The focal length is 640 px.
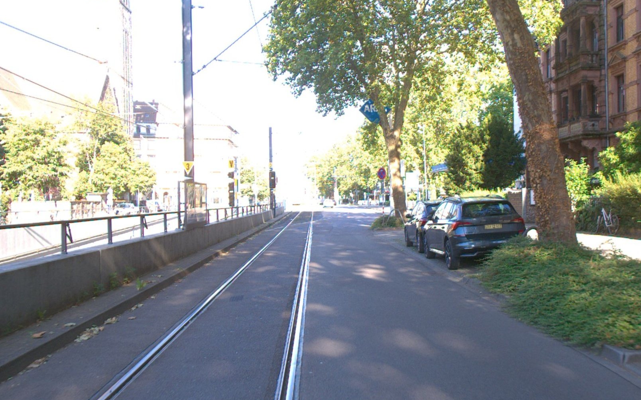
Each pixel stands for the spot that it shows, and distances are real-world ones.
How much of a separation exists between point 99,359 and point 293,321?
2.45 metres

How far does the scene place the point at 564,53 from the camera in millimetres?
41827

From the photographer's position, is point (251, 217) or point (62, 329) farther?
point (251, 217)

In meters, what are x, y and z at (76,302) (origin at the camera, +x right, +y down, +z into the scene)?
(-3.28, 1.31, 8.70)

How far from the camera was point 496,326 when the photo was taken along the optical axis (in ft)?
24.6

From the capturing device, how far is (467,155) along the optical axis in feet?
142

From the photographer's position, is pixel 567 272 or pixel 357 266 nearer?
pixel 567 272

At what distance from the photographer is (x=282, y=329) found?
7.49 meters

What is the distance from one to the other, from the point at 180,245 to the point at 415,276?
6032 millimetres

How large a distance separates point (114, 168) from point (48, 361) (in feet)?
208

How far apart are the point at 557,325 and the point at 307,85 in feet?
94.9

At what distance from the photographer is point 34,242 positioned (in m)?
25.8

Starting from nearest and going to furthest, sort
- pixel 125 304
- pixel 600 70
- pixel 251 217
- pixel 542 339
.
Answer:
pixel 542 339 < pixel 125 304 < pixel 251 217 < pixel 600 70

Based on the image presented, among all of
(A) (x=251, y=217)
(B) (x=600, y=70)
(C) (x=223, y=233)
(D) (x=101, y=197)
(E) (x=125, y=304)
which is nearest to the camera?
(E) (x=125, y=304)

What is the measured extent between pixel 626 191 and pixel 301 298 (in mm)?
14976

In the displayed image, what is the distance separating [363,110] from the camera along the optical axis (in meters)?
40.2

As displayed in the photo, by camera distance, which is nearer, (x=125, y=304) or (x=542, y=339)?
(x=542, y=339)

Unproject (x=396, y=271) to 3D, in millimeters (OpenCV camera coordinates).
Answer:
(1566, 1421, 13325)

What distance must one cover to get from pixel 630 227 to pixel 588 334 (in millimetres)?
16254

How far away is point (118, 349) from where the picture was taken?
6.65 meters

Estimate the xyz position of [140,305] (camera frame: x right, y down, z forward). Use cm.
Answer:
(-258, 145, 930)

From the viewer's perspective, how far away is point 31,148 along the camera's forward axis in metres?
47.7

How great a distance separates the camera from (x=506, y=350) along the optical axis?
651 cm
